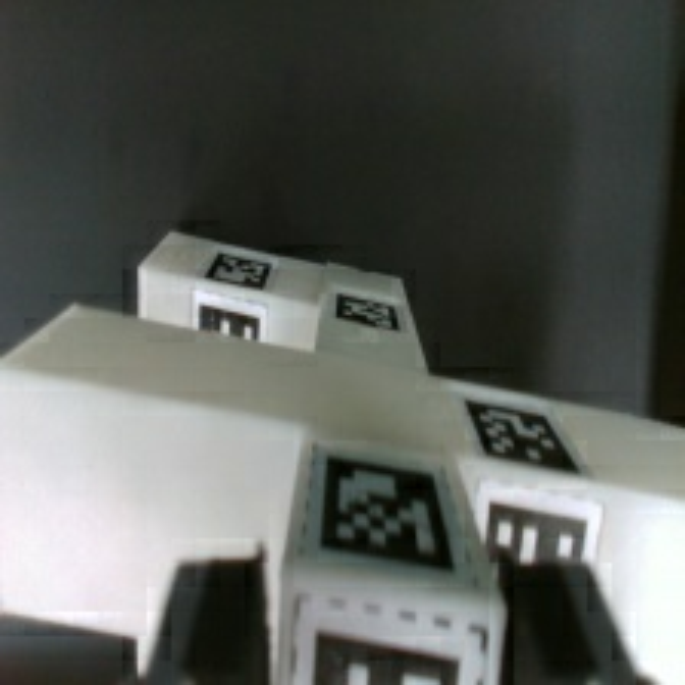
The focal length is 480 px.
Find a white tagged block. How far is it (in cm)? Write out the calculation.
Pixel: (383, 567)
Edges: (285, 565), (484, 565)
Size in the image = 484 - 285 = 199 px
Real size: about 3.0 cm
Distance = focal length * real size / size in the image = 480 * 3.0 / 199 = 7.2 cm
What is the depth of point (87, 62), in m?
0.181
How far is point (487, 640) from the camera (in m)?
0.068
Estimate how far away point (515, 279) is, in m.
0.193
